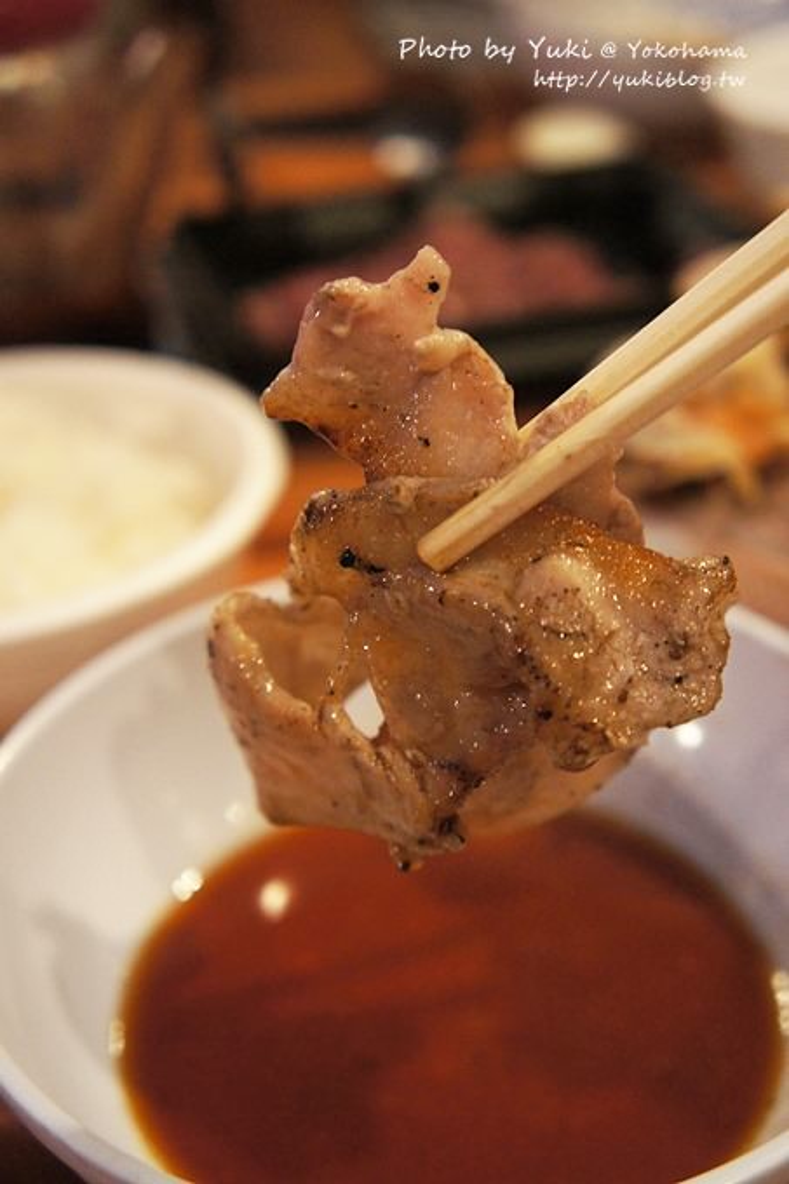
Input: Tell me the distance from the viewpoint to the glossy meat surface @ (462, 636). Use cm. Answer in JSON.
Output: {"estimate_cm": 30.3}
Input: Work out how far the blurred food on plate @ (476, 274) is from the camera's viewpoint. Use cm. Answer in JSON.
Output: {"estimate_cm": 57.2}
Input: Tell me which of point (681, 477) and point (324, 552) is more distant from the lens. Answer in JSON.
Output: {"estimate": "point (681, 477)"}
Input: What's the distance to point (542, 364) from the camera position, in cm? Answer in JSON.
Output: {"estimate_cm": 52.2}
Input: What's the camera's distance to point (134, 437), in cm? Answer in JSON.
Output: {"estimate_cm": 50.2}
